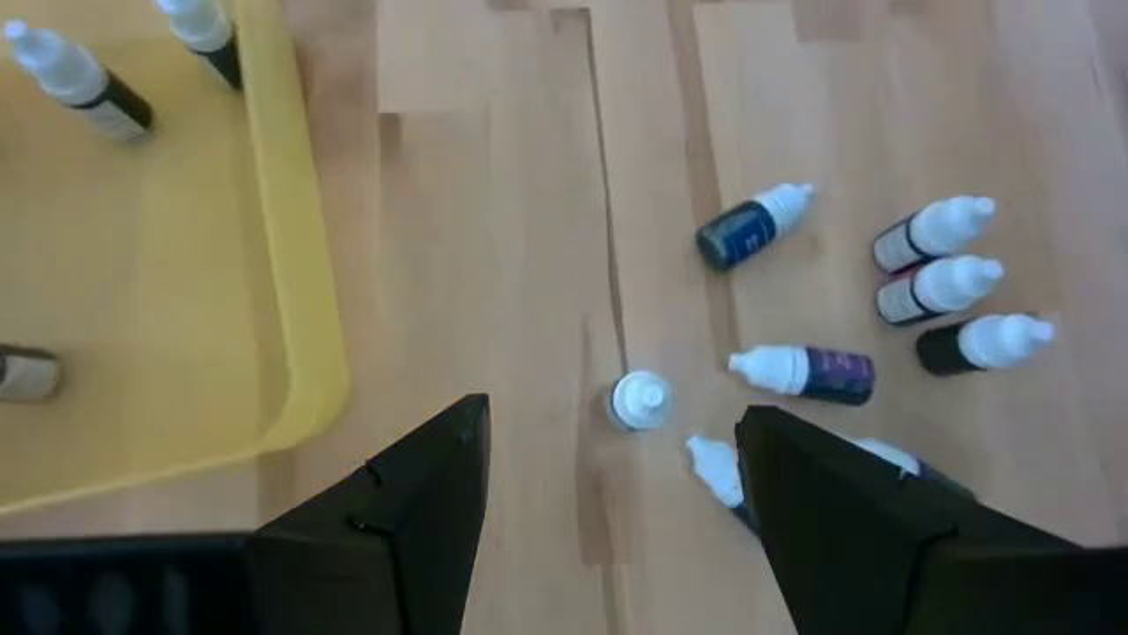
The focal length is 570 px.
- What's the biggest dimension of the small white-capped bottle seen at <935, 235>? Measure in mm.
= 44
